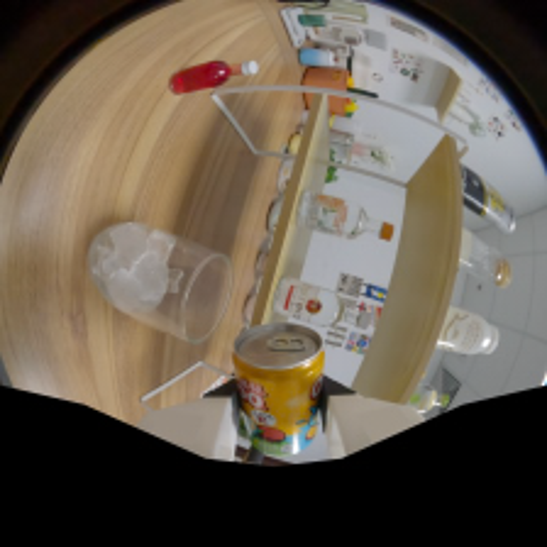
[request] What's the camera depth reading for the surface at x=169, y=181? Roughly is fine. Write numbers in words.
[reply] Twenty-two centimetres
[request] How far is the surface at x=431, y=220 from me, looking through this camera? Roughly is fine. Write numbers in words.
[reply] Twenty centimetres
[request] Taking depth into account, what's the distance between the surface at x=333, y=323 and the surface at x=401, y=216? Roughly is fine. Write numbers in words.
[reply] Two hundred eight centimetres
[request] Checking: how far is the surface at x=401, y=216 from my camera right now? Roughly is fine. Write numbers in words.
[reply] One hundred seventy-seven centimetres
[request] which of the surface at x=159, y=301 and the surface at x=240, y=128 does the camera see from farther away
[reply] The surface at x=240, y=128
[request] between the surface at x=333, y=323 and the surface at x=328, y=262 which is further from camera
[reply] The surface at x=328, y=262
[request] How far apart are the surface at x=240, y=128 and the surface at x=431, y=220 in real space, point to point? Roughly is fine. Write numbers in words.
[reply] Thirty-three centimetres
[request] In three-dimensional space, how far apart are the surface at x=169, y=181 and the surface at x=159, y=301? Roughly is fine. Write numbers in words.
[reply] Eighteen centimetres
